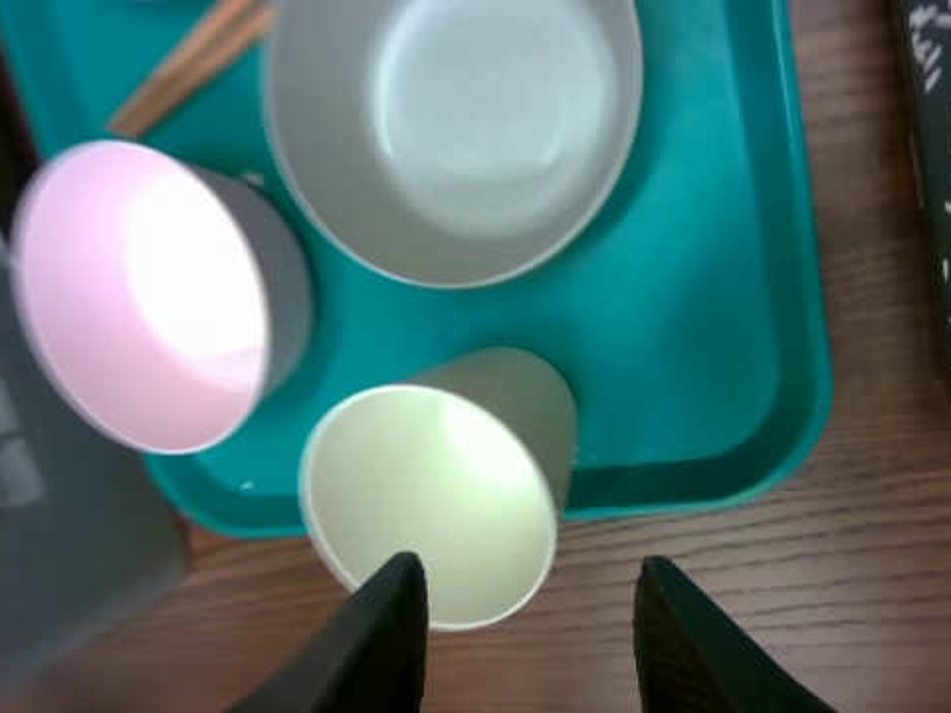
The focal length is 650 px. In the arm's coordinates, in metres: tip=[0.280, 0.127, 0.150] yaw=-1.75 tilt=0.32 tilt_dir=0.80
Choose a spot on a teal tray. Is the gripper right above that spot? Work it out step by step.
Teal tray: at (672, 313)
Spot straight below the gripper: (639, 347)
Error right in the image: about 0.011 m
Error up in the image: about 0.013 m
Image right, in the arm's axes = (cos(yaw), sin(yaw)) = (cos(-1.75), sin(-1.75)) = (-0.178, -0.984)
Image up, in the arm's axes = (-sin(yaw), cos(yaw)) = (0.984, -0.178)
Move = error right * image right + error up * image up = 0.011 * (-0.178, -0.984) + 0.013 * (0.984, -0.178) = (0.011, -0.013) m
Target = tip + move = (0.280, 0.127) + (0.011, -0.013) = (0.291, 0.114) m
Distance to move = sqrt(0.011^2 + (-0.013)^2) = 0.017 m
Lined up (within 0.02 m)? 0.017 < 0.02, so yes
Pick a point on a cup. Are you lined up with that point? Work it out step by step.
Cup: at (442, 452)
Spot straight below the gripper: (639, 347)
Error right in the image: about -0.063 m
Error up in the image: about -0.034 m
Image right, in the arm's axes = (cos(yaw), sin(yaw)) = (cos(-1.75), sin(-1.75)) = (-0.178, -0.984)
Image up, in the arm's axes = (-sin(yaw), cos(yaw)) = (0.984, -0.178)
Move = error right * image right + error up * image up = -0.063 * (-0.178, -0.984) + (-0.034) * (0.984, -0.178) = (-0.022, 0.068) m
Target = tip + move = (0.280, 0.127) + (-0.022, 0.068) = (0.258, 0.195) m
Distance to move = sqrt((-0.022)^2 + 0.068^2) = 0.071 m
Lined up (within 0.02 m)? 0.071 >= 0.02, so no
